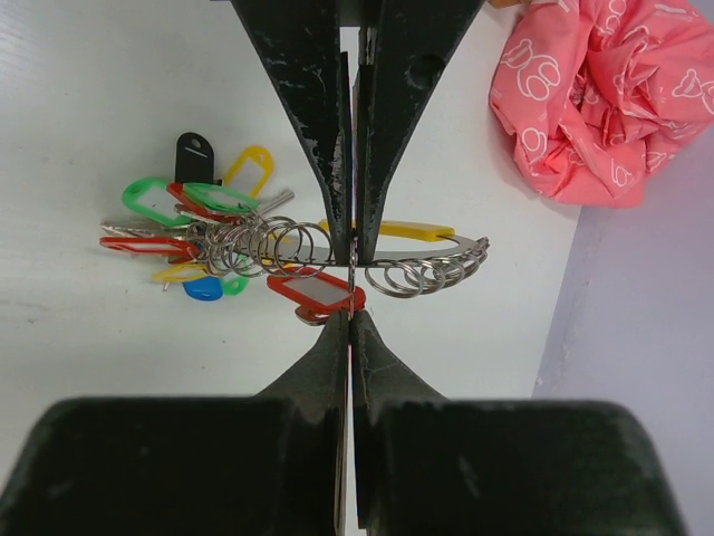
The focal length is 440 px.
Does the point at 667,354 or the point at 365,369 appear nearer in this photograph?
the point at 365,369

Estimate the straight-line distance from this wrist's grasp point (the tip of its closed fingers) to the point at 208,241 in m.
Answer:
0.083

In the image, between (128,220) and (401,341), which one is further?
(401,341)

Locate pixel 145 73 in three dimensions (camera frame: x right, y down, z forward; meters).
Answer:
(-0.110, -0.102, 0.224)

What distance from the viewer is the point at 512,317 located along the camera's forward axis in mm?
558

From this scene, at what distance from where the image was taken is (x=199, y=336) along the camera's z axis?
27.5cm

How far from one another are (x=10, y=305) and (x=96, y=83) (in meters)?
0.115

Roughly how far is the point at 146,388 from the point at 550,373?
588mm

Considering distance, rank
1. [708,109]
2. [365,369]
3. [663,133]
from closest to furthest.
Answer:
1. [365,369]
2. [708,109]
3. [663,133]

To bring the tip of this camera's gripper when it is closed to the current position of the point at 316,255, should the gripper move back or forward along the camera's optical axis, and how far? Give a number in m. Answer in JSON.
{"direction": "forward", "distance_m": 0.020}

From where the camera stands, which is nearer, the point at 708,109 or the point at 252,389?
the point at 252,389

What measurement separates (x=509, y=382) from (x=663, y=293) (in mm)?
235

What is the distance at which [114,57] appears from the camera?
0.214 m

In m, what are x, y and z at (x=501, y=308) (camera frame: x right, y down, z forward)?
(0.177, 0.048, 0.533)

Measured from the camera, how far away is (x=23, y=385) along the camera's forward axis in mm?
217

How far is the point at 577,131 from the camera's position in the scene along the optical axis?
1.561 ft

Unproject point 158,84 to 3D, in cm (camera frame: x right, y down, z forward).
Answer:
(-10.5, -9.8, 23.0)

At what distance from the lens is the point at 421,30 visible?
8.3 cm

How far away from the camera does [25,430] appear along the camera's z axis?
221 mm

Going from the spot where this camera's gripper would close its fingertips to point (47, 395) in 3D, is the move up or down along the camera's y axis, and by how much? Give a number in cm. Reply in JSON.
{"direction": "down", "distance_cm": 4.9}

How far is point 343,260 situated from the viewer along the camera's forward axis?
0.146 meters

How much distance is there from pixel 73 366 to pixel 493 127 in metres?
0.412

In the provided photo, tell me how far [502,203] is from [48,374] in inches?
17.13

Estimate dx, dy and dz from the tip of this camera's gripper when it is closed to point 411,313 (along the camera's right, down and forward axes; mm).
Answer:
(53, 25, 265)

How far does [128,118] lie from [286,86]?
0.561 feet

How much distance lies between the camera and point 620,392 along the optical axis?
23.37 inches

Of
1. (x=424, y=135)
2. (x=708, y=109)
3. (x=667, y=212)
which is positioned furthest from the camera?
(x=667, y=212)
